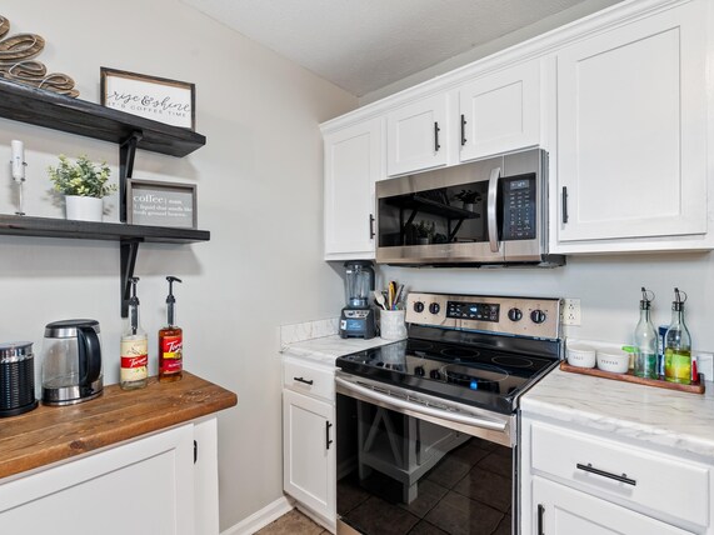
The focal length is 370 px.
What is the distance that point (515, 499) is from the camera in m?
1.19

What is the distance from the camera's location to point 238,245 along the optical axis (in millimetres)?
1828

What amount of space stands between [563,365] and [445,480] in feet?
2.23

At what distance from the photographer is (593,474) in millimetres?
1058

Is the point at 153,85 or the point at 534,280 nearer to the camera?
the point at 153,85

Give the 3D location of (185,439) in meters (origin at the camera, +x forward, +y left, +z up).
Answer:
(1.15, 0.54, -0.54)

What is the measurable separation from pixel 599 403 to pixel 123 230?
1637 mm

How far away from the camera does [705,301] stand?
4.53 feet

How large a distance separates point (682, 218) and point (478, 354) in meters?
0.98

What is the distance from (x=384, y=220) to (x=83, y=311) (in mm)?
1344

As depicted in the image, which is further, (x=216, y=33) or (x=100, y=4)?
(x=216, y=33)

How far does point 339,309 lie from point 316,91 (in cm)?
136

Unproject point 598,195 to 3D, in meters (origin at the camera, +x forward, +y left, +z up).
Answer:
(1.32, -0.87, 0.26)

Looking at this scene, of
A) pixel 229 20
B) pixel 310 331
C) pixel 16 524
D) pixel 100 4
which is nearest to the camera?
pixel 16 524

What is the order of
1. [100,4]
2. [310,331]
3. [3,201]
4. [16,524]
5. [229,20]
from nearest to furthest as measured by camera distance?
[16,524], [3,201], [100,4], [229,20], [310,331]

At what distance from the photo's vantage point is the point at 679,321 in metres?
1.36

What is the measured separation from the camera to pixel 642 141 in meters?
1.23

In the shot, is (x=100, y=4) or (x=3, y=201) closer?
(x=3, y=201)

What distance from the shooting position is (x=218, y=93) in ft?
5.78

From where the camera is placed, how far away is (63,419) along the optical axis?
1.05 metres

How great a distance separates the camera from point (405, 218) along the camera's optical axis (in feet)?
6.10

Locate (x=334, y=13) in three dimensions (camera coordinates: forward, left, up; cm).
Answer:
(169, 10, 117)

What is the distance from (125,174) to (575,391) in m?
1.82
